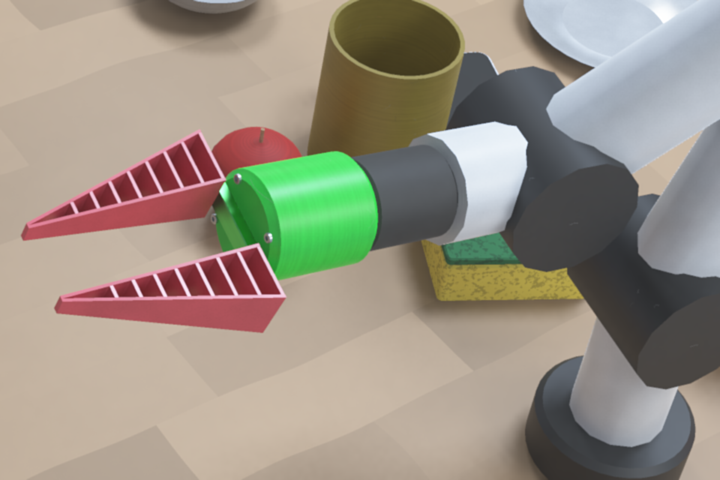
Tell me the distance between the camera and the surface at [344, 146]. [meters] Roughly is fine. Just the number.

1.3

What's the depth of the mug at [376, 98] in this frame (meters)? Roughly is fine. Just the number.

1.3

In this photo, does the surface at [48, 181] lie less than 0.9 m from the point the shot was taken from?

No.

